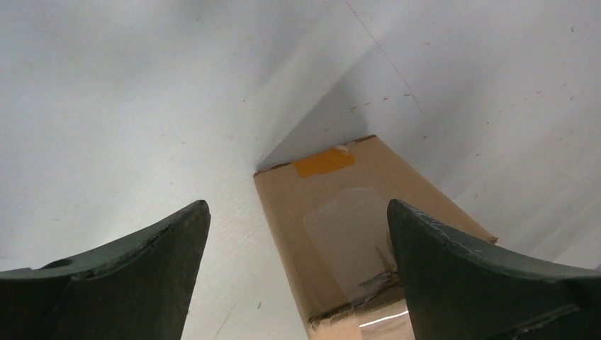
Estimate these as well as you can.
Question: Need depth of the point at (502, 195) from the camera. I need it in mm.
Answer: 360

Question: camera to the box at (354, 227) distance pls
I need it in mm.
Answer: 164

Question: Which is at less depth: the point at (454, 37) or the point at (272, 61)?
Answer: point at (272, 61)

